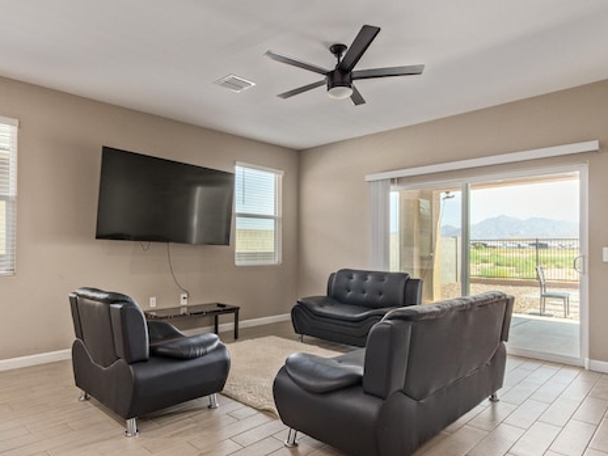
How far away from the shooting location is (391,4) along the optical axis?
109 inches

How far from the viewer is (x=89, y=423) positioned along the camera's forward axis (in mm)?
2617

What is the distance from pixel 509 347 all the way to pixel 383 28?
3.71m

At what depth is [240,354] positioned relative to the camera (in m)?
4.28

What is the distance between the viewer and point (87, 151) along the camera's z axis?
14.6 feet

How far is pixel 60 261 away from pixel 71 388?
1502 mm

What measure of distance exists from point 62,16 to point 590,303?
17.1 ft

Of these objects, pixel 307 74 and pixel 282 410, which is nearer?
pixel 282 410

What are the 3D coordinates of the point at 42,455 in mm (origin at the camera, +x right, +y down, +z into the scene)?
(-1494, 1300, 2213)

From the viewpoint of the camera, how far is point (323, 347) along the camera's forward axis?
4728mm

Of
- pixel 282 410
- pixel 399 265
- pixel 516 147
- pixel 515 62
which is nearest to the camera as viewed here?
pixel 282 410

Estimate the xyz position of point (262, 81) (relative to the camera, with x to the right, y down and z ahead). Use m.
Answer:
(-0.41, -1.44, 4.06)

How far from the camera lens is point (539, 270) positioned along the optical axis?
452cm

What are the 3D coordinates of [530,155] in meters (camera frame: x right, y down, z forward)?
(2.42, -0.77, 4.39)

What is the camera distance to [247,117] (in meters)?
5.14

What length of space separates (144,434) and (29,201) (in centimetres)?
283

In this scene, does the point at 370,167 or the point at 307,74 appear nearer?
the point at 307,74

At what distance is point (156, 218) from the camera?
15.4 ft

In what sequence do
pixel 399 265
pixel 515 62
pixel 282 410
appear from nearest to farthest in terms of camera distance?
pixel 282 410 → pixel 515 62 → pixel 399 265

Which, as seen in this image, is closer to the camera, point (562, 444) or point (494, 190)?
point (562, 444)

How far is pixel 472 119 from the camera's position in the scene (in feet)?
16.2

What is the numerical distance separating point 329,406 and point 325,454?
391mm

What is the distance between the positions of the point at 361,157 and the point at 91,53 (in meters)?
3.73
